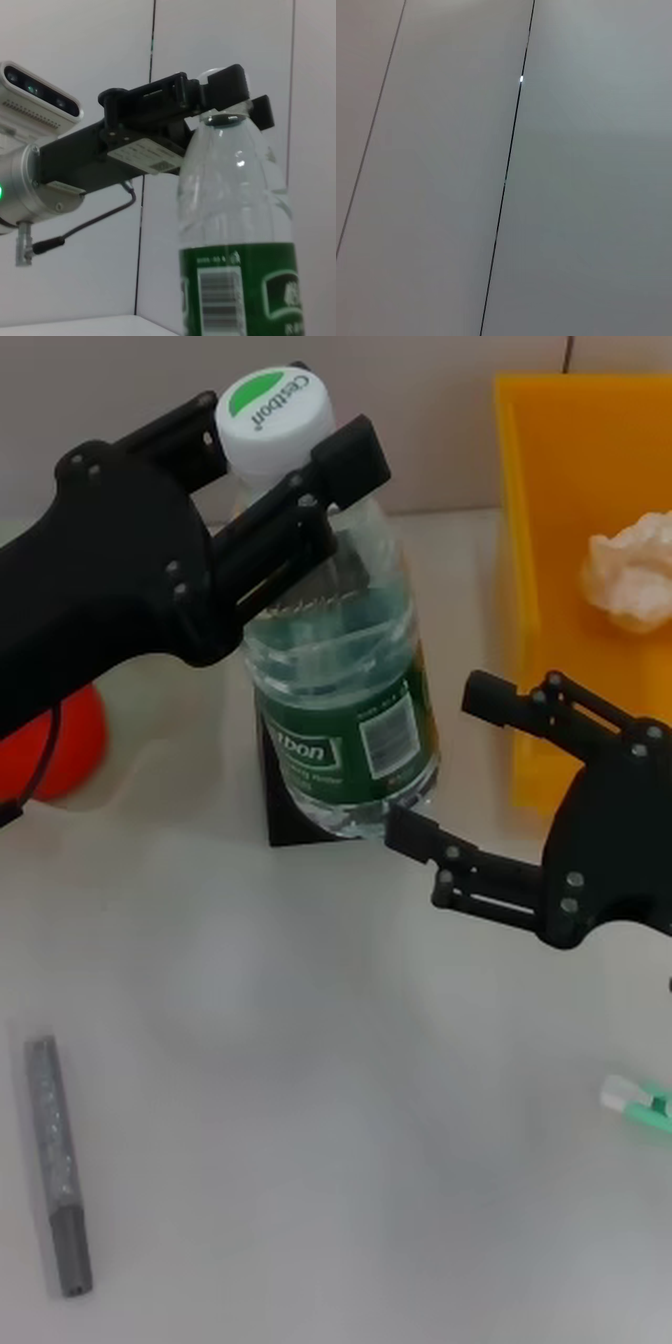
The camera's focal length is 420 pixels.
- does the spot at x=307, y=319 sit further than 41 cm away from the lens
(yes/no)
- yes
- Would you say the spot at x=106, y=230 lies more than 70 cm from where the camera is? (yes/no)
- yes
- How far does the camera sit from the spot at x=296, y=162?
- 58.3 cm
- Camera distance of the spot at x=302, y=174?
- 57.2 cm
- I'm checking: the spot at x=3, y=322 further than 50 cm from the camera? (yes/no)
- yes
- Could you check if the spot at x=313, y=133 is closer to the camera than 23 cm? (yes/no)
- no
